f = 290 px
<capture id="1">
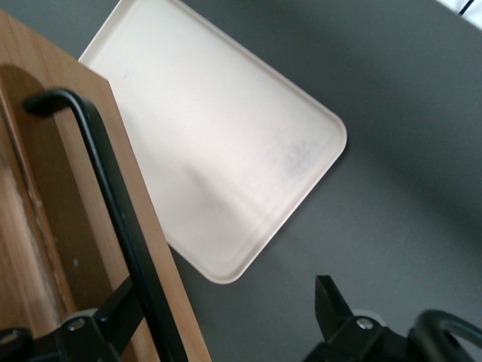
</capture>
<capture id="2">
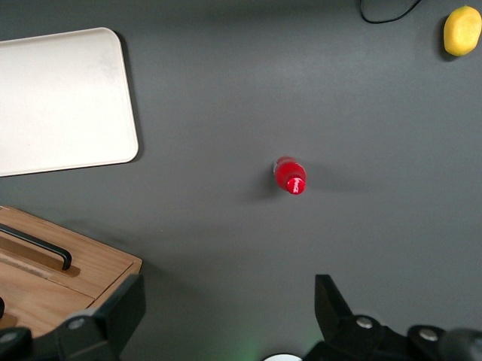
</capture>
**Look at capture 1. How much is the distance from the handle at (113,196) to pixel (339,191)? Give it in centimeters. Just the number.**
30.4

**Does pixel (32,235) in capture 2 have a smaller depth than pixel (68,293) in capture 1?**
no

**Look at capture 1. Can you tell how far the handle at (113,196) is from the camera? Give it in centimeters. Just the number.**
12.9

